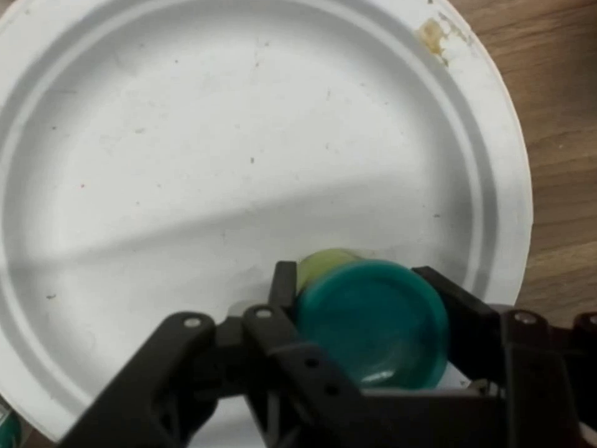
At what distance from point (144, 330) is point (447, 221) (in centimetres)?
13.3

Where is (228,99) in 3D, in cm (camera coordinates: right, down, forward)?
(-2.6, -4.7, 16.9)

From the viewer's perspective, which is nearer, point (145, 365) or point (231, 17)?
point (145, 365)

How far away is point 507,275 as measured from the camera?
0.599 feet

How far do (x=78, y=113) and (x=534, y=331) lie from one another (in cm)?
15.9

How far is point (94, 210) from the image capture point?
0.174m

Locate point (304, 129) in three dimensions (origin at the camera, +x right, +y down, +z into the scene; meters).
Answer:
(0.002, -0.036, 0.176)

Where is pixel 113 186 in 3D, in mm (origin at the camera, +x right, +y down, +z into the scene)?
(-72, -15, 173)

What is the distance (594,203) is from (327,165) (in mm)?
115

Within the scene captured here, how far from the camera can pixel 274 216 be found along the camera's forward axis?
0.183 metres

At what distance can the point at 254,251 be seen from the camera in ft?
0.610

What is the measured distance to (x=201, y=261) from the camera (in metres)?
0.184

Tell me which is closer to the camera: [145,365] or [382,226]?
[145,365]

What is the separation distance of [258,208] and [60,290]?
8.6cm

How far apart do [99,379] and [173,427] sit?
111mm

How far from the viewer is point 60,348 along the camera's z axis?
18.0 centimetres

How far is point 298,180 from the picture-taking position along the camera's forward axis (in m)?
0.180

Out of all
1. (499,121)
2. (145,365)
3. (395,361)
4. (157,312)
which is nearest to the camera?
(145,365)

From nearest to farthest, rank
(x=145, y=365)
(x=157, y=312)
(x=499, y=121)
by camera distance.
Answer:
(x=145, y=365)
(x=499, y=121)
(x=157, y=312)

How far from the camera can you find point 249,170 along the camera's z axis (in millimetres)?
177

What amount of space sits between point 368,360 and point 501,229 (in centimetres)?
7.5

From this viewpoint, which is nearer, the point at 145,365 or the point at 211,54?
the point at 145,365

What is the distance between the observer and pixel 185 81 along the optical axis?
166mm
